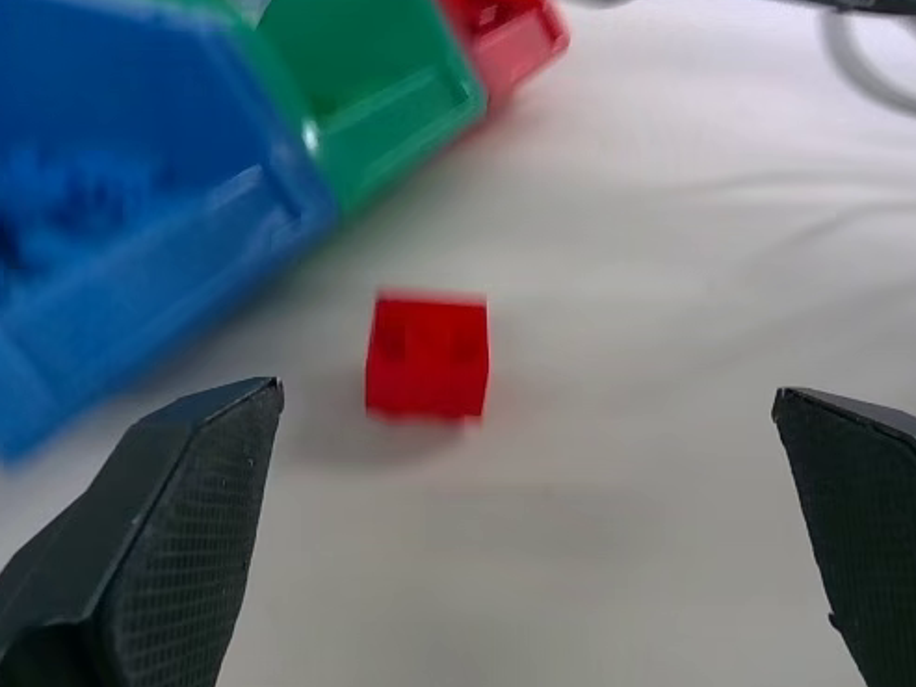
Relative to the blue bin @ column 97, row 181, where is the red block @ column 428, row 348 along the camera's left/right, up/down and forward/back axes?
A: left: 10.4cm / down: 5.2cm / back: 3.4cm
B: right: 10.4cm / up: 5.2cm / back: 3.4cm
C: left: 10.4cm / up: 5.2cm / back: 3.4cm
D: right: 10.4cm / down: 5.2cm / back: 3.4cm
D: right: 10.4cm / down: 5.2cm / back: 3.4cm
Is a finger opening of 4cm too small for the red block @ column 428, row 348?
A: No
B: Yes
A: No
